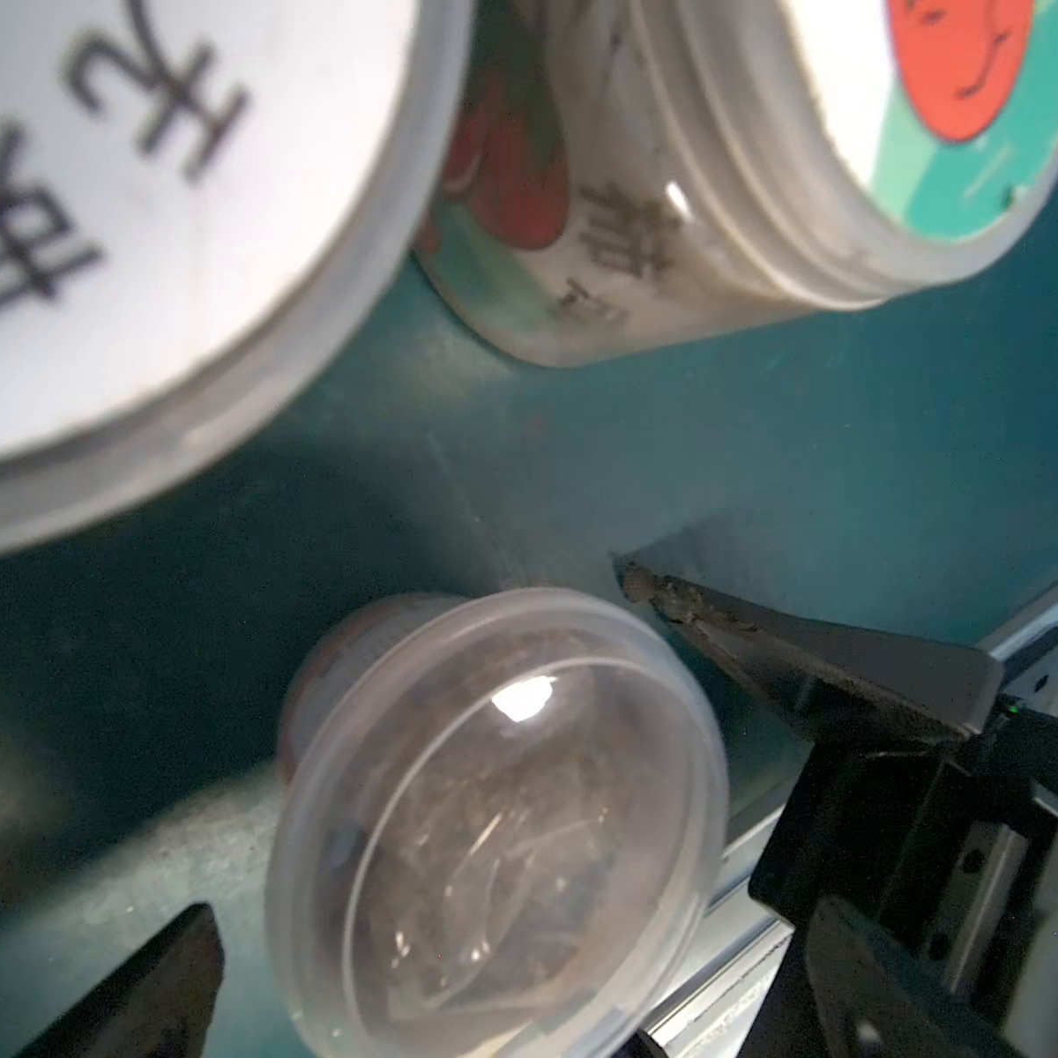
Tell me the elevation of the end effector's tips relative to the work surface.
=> About 5.8 cm.
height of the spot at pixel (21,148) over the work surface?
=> About 8.3 cm.
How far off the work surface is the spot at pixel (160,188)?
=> About 8.4 cm.
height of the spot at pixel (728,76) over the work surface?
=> About 8.4 cm.
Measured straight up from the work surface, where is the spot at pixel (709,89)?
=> About 8.3 cm.
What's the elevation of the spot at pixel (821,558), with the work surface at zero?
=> About 0.0 cm.
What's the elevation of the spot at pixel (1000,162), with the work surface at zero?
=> About 8.7 cm.
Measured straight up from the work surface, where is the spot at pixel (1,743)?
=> About 0.0 cm.
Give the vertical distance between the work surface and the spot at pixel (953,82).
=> About 8.7 cm.
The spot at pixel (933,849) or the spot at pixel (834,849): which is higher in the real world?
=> The spot at pixel (933,849).
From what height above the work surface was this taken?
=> About 13.1 cm.
